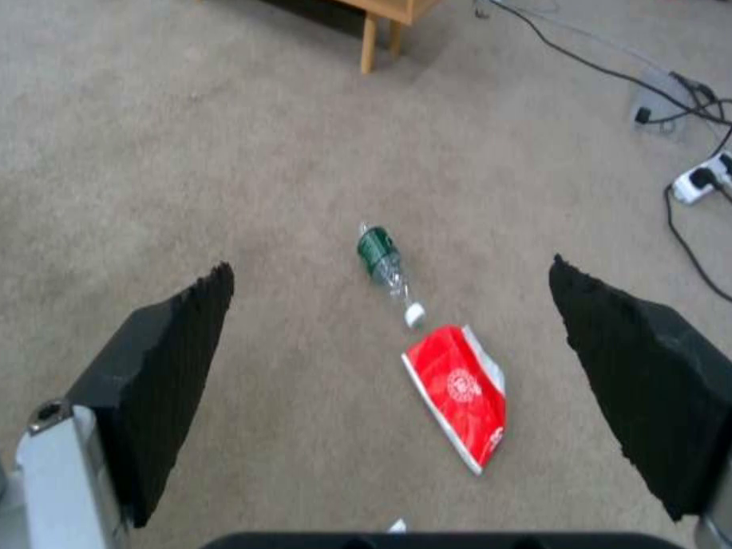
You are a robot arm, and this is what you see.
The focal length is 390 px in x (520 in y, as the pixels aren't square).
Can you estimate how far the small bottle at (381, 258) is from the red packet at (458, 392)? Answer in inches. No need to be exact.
8
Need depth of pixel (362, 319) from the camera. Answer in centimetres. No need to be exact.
65
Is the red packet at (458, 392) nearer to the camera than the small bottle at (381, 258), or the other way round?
red packet
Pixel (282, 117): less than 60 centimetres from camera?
No.
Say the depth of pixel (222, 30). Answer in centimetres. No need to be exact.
127
